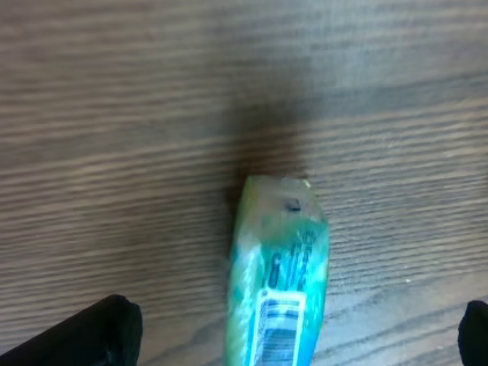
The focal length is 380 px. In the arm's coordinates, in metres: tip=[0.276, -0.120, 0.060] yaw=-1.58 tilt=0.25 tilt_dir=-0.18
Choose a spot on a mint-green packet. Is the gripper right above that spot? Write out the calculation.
Mint-green packet: pixel (281, 231)
Where the gripper would land: (291, 282)
Error right in the picture ~ -0.003 m
Error up in the picture ~ 0.017 m
Picture right, in the arm's axes = (cos(yaw), sin(yaw)) = (cos(-1.58), sin(-1.58)) = (-0.009, -1.000)
Picture up, in the arm's axes = (-sin(yaw), cos(yaw)) = (1.000, -0.009)
Move = error right * picture right + error up * picture up = -0.003 * (-0.009, -1.000) + 0.017 * (1.000, -0.009) = (0.017, 0.003) m
New position = tip + move = (0.276, -0.120) + (0.017, 0.003) = (0.293, -0.117) m
Length of the move = sqrt(0.017**2 + 0.003**2) = 0.017 m
Lined up (within 0.02 m)? 0.017 < 0.02, so yes
